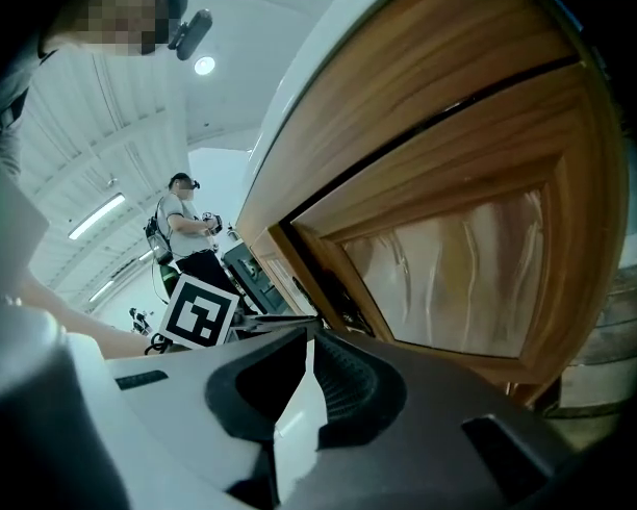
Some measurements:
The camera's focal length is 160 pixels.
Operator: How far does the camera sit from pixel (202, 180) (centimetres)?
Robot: About 276.7 centimetres
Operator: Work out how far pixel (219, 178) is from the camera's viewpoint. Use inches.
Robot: About 120.4 inches
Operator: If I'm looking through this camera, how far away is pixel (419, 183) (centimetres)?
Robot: About 8.3 centimetres
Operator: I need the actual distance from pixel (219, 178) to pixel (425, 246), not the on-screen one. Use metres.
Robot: About 4.189 metres
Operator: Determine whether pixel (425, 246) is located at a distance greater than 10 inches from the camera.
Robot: No
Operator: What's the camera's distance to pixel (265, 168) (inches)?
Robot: About 6.9 inches
